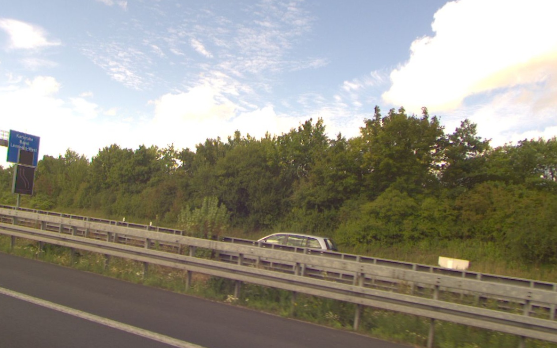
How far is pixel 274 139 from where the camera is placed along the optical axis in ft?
163

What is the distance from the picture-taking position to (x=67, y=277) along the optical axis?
948 centimetres

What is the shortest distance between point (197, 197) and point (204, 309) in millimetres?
44524

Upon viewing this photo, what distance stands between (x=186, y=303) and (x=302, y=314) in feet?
7.94

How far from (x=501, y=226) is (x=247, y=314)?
30436mm

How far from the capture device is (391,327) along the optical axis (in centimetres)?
882

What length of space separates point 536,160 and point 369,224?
39.9ft

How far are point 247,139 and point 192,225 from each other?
132 feet

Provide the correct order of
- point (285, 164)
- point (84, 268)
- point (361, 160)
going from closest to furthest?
point (84, 268)
point (361, 160)
point (285, 164)

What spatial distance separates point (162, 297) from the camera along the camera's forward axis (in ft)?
28.2

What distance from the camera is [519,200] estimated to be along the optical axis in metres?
35.1

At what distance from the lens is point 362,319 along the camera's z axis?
29.5 feet

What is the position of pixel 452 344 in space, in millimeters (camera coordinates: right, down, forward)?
(2854, 2732, 7846)

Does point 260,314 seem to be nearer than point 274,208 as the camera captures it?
Yes

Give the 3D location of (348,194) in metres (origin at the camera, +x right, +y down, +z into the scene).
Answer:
(5.96, 1.78, 41.67)

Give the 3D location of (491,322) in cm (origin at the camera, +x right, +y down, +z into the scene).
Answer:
(339, 232, 773)

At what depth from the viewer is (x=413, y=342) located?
838 centimetres

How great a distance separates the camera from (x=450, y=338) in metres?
8.57

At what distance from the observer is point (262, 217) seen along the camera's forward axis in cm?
4474

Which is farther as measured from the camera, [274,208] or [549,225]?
[274,208]

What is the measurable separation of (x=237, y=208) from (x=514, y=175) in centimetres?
2414

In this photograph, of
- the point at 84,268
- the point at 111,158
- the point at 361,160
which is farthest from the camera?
the point at 111,158

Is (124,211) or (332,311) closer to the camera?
(332,311)
